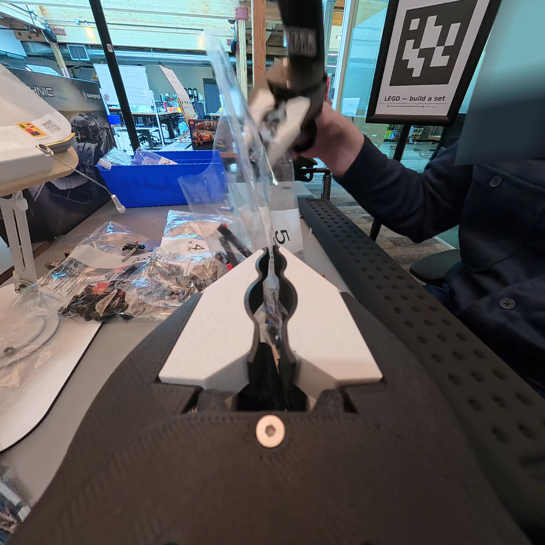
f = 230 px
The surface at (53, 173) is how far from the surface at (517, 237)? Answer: around 57.2 centimeters
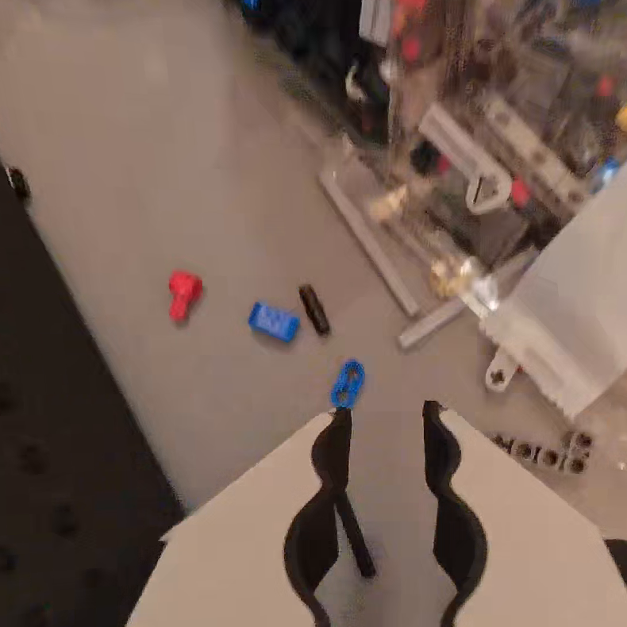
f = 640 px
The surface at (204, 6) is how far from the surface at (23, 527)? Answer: around 18.2 centimeters
